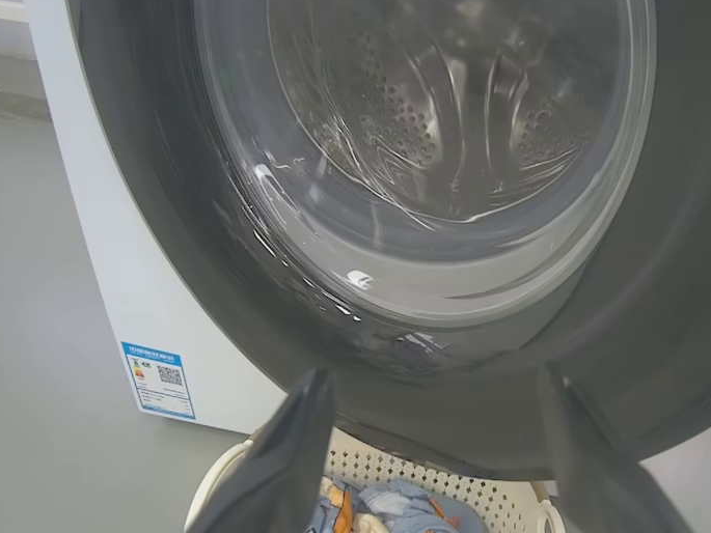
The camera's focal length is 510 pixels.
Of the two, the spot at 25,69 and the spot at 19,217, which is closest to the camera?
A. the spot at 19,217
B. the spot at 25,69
A
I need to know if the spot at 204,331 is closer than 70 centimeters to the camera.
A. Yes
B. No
A
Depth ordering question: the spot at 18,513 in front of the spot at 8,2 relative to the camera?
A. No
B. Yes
B
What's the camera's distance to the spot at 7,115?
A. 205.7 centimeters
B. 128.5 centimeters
B
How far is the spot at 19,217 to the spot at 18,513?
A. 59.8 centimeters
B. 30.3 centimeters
A
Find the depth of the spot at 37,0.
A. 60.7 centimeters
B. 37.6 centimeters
B
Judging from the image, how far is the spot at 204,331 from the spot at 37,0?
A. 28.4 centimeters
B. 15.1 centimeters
A
